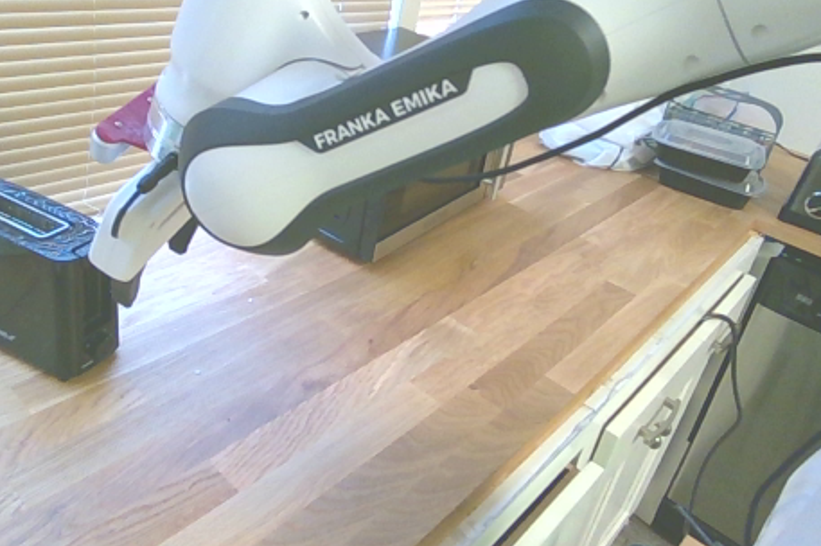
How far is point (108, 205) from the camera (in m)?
0.52
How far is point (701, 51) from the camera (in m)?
0.33
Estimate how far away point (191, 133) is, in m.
0.42
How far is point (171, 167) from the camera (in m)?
0.53
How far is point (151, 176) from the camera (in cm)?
51.7
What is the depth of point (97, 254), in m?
0.54
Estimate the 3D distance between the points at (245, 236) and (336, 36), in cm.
14.9
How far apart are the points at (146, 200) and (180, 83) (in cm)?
8.9
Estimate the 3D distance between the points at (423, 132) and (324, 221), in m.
0.09
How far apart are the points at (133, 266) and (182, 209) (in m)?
0.06
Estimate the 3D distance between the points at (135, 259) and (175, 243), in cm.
17.6
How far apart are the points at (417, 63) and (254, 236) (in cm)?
14.1
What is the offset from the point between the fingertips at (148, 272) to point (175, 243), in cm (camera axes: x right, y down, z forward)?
2.0, -2.6, 2.5
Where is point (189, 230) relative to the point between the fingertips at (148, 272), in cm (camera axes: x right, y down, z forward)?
3.8, -3.9, 0.8
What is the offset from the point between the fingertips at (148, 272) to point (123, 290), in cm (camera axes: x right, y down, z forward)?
-0.6, 0.9, -5.7
